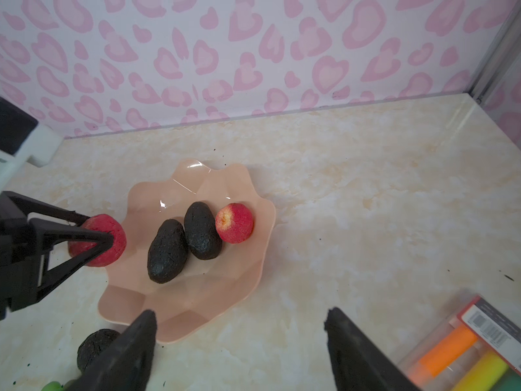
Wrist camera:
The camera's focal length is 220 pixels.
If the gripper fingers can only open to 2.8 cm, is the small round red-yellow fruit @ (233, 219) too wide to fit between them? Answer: yes
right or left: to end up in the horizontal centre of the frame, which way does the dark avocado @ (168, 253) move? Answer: right
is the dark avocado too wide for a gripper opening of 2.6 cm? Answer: yes
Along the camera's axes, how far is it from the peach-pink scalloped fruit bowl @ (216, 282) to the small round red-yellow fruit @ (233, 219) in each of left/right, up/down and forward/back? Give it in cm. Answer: 2.4 cm right, 8.2 cm up, 1.1 cm back
